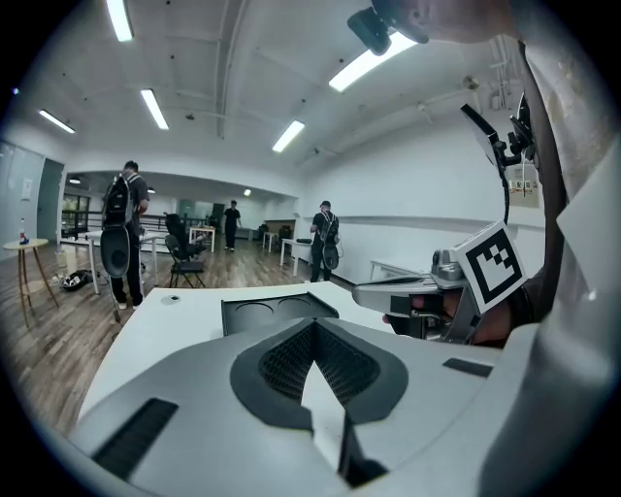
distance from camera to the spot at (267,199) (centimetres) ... 594.3
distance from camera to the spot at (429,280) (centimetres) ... 15.0
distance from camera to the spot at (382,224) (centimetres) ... 247.2
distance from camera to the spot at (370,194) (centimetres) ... 262.6
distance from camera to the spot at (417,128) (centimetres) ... 171.0
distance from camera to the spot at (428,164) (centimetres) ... 169.2
